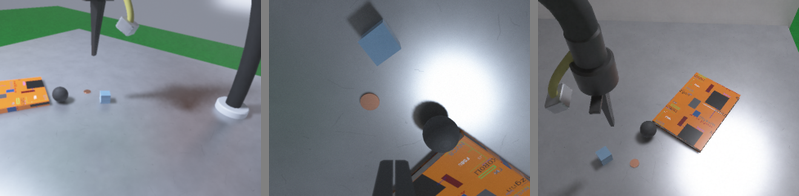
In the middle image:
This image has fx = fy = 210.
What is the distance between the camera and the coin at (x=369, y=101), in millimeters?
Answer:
221 millimeters
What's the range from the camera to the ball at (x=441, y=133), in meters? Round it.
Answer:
0.20 meters
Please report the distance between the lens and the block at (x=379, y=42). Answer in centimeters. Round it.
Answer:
17 centimeters
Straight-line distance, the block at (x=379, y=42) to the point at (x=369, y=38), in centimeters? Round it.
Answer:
1 centimeter
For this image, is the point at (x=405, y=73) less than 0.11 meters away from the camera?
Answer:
No
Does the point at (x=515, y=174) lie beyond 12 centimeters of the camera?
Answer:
Yes
